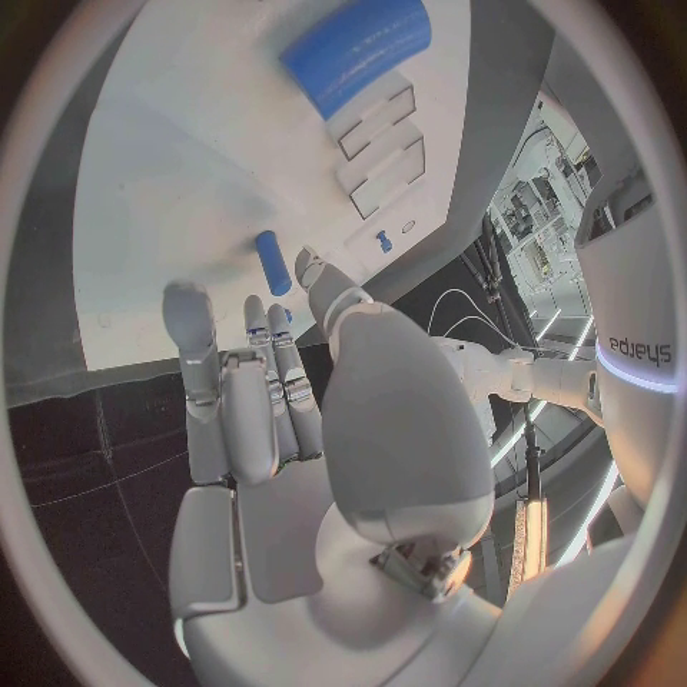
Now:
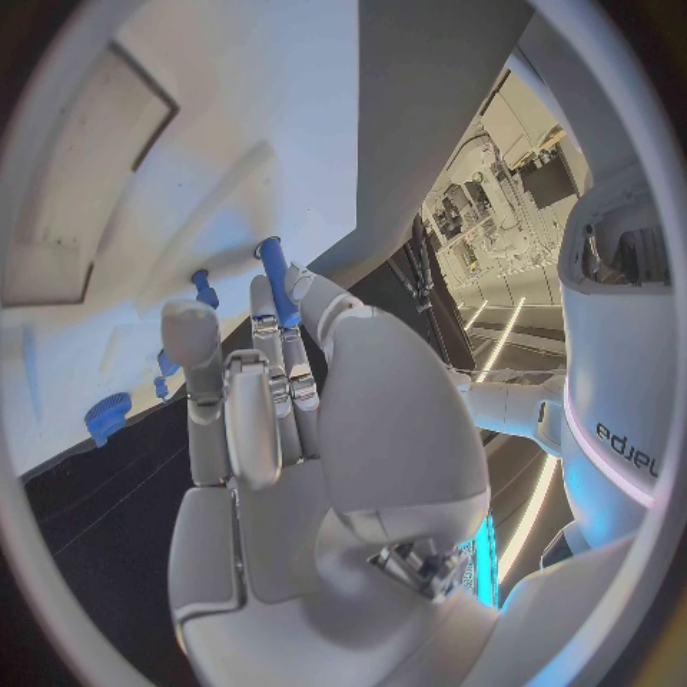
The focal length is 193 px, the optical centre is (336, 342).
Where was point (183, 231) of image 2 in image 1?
[387, 207]
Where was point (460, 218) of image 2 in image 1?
[530, 217]
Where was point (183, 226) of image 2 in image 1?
[388, 205]
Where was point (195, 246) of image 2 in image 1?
[386, 216]
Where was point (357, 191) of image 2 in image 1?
[449, 198]
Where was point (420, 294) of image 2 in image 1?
[490, 285]
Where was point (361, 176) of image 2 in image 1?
[452, 191]
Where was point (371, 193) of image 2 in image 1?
[456, 200]
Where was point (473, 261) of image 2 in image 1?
[544, 264]
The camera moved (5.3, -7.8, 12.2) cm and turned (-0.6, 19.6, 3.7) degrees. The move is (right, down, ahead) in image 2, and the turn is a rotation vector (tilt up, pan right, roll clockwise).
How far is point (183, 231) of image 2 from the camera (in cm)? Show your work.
Same point in image 1: (387, 207)
Lens distortion: too large to triangulate
Depth by eye ≈ 6.7 cm
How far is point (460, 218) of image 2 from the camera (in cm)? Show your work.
Same point in image 1: (530, 217)
Lens distortion: too large to triangulate
Depth by eye ≈ 271.3 cm
